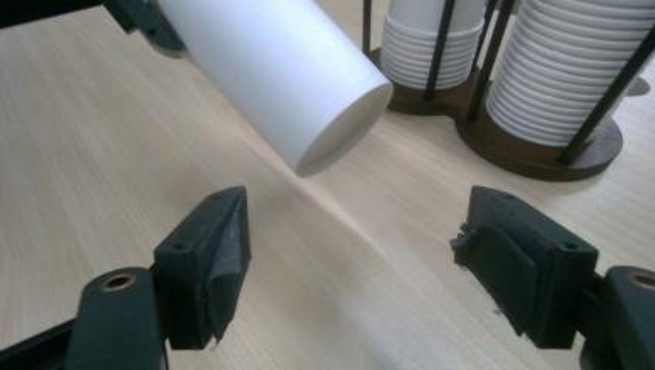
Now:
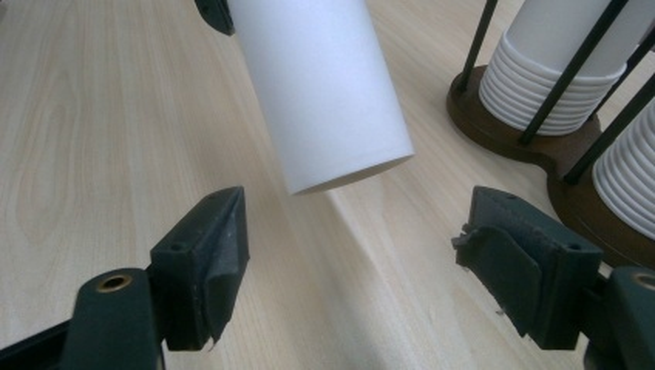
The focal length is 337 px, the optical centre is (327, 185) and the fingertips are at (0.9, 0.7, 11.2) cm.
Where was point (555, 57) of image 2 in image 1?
[429, 21]
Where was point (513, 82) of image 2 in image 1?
[405, 51]
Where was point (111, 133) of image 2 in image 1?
[37, 186]
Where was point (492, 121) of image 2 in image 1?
[399, 88]
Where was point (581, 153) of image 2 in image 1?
[472, 94]
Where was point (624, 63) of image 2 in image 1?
[482, 18]
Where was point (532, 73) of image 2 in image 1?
[416, 39]
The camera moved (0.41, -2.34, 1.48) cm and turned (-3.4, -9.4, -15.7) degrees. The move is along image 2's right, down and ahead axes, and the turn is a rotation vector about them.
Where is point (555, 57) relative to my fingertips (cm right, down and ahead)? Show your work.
In image 1: (429, 21)
Lens distortion: small
Corrected for the turn = (429, 21) rotated by (3.4, 9.4, 15.7) degrees = (546, 27)
Shift in y = 27 - 57 = -30 px
Pixels from centre = 27 - 185 = -158 px
Depth = (focal length * move down - pixels from centre * move ahead) / shift = (337 * (-2.34) - (-158) * 1.48) / (-30) = (-788.58 - (-233.84)) / (-30) = -554.74 / (-30) = 18.5 cm
Right of the camera ~ 12.7 cm
Down from the camera ~ -7.1 cm
From the fingertips = (right, down, depth) - fingertips = (12.7, -7.1, 18.5) - (0.9, 0.7, 11.2) = (11.8, -7.8, 7.3) cm
If I closed now, would that point be between the fingertips? no
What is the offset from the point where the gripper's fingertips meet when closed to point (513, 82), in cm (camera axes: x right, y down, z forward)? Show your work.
In image 1: (405, 51)
Lens distortion: small
Corrected for the turn = (405, 51) rotated by (3.4, 9.4, 15.7) degrees = (509, 55)
Shift in y = 55 - 82 = -27 px
Pixels from centre = 55 - 185 = -130 px
Depth = (focal length * move down - pixels from centre * move ahead) / shift = (337 * (-2.34) - (-130) * 1.48) / (-27) = (-788.58 - (-192.4)) / (-27) = -596.18 / (-27) = 22.1 cm
Right of the camera = (x - centre x) * depth / focal length = (513 - 327) * 22.1 / 337 = 12.2 cm
Down from the camera = (y - centre y) * depth / focal length = (82 - 185) * 22.1 / 337 = -6.8 cm
From the fingertips = (right, down, depth) - fingertips = (12.2, -6.8, 22.1) - (0.9, 0.7, 11.2) = (11.3, -7.5, 10.9) cm
If I closed now, would that point be between the fingertips? no
